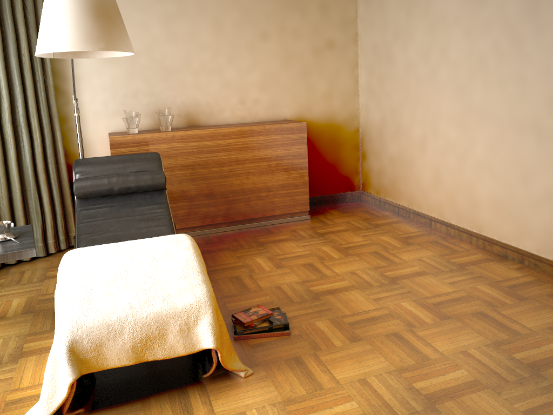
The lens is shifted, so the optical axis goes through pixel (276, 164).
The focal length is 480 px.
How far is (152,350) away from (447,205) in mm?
2677

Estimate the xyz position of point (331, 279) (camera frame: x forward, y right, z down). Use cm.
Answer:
(302, 35, 73)

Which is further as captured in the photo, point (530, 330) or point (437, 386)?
point (530, 330)

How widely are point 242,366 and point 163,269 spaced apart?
54 cm

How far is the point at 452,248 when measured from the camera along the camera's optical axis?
136 inches

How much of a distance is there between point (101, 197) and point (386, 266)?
194cm

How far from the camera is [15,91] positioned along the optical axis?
3.47 metres

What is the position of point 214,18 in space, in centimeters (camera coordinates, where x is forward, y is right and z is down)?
(430, -56, -131)

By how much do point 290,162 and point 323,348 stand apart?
2.21m

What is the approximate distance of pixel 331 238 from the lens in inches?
151

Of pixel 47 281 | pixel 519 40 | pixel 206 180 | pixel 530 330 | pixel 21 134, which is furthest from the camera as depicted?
pixel 206 180

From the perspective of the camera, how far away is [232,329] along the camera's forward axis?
2446 millimetres

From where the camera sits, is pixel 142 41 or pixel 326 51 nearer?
pixel 142 41

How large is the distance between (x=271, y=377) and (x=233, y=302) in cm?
78

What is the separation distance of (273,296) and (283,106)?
2.26m

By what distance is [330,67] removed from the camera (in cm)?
474

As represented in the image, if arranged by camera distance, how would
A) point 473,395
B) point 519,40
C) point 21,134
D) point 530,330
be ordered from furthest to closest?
point 21,134 → point 519,40 → point 530,330 → point 473,395

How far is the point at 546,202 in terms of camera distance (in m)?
2.91

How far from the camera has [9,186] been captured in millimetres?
3503

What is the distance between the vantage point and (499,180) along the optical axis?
10.6ft

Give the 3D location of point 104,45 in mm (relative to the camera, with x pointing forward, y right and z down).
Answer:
(2139, -771, -535)

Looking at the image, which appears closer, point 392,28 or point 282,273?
point 282,273

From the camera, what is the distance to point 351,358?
2140 millimetres
